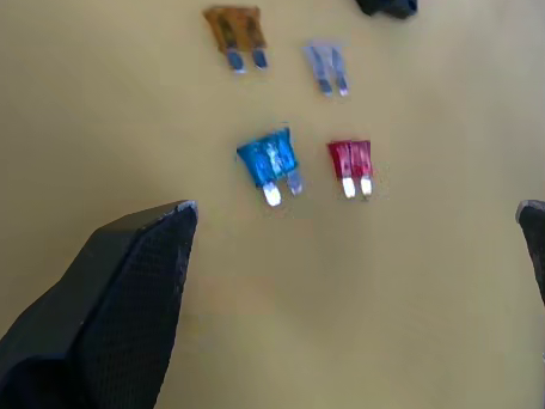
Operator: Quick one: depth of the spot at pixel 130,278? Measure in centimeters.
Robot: 7.1 cm
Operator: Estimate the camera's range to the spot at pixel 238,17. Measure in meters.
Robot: 0.150 m
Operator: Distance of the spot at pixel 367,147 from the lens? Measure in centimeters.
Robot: 16.9 cm
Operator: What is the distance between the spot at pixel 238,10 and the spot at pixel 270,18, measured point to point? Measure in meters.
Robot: 0.016 m
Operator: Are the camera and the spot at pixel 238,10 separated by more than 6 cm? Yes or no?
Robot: Yes
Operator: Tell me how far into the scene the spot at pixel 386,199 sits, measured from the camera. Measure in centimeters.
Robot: 17.0 cm
